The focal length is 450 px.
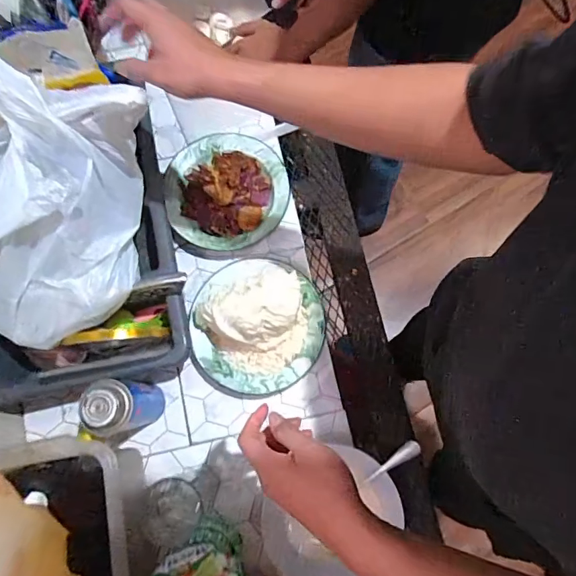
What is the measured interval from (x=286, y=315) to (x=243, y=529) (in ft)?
1.049

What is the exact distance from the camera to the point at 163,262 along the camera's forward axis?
2.339ft

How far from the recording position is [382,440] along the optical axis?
0.701 meters

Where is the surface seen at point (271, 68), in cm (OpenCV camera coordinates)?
(-1.6, -21.9, 44.6)

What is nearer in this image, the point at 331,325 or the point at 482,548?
the point at 482,548

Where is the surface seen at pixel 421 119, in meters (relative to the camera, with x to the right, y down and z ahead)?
(0.126, -0.159, 0.419)

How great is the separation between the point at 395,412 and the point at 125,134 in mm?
584

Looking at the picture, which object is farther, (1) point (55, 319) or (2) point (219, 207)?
(2) point (219, 207)

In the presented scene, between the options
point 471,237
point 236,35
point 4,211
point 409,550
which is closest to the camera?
point 409,550

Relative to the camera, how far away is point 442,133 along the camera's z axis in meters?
0.417

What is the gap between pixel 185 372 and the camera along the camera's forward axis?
73.4cm

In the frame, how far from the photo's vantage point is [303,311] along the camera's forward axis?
725 millimetres

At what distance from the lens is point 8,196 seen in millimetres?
512

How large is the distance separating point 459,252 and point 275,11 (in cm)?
98.7

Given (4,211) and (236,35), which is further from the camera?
(236,35)

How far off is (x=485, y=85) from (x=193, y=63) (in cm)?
28.0

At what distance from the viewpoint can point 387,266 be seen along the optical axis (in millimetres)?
1526

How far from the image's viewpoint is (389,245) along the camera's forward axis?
151.4 centimetres

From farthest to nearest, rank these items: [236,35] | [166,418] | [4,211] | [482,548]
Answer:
[236,35] → [166,418] → [482,548] → [4,211]

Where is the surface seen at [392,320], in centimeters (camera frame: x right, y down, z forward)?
(35.3, 10.8, 150.0)

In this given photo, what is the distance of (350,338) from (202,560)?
382 millimetres

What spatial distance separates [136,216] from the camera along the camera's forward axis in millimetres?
634

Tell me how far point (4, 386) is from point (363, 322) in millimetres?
545
